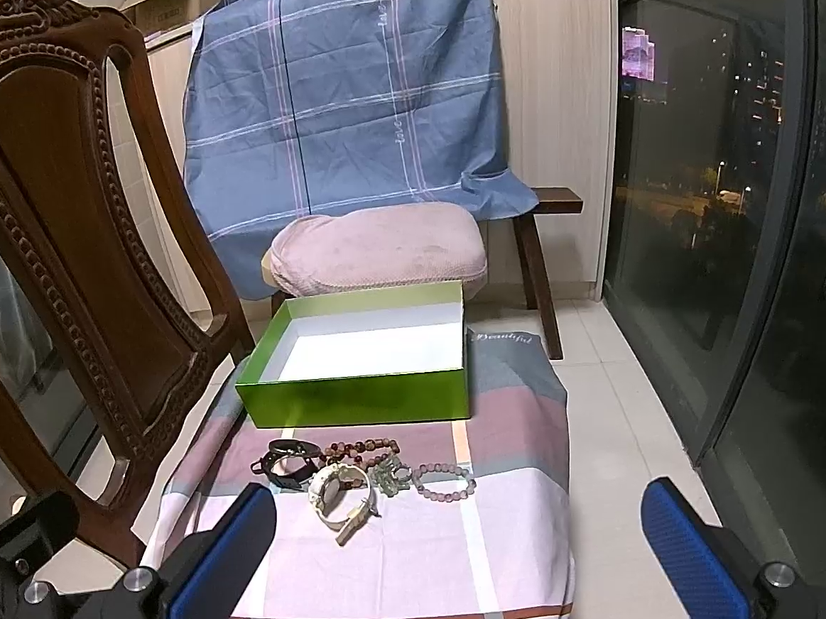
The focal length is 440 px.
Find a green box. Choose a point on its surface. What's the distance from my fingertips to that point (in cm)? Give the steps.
Where the fingertips would meet: pixel (465, 481), depth ≈ 12.9 cm
Green box: pixel (378, 355), depth ≈ 60.6 cm
Ahead = object depth − fingertip depth = 60.6 − 12.9 = 47.7 cm
Right of the fingertips ≈ -11.8 cm
Down from the fingertips ≈ -4.4 cm
Total distance = √(ahead² + right² + down²) = √(47.7² + (-11.8)² + (-4.4)²) = 49.3 cm
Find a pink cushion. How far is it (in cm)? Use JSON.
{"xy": [405, 243], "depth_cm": 73.5}
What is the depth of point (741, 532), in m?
0.72
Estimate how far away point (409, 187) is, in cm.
117.1
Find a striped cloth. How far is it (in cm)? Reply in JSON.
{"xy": [445, 605], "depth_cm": 32.2}
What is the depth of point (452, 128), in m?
1.10
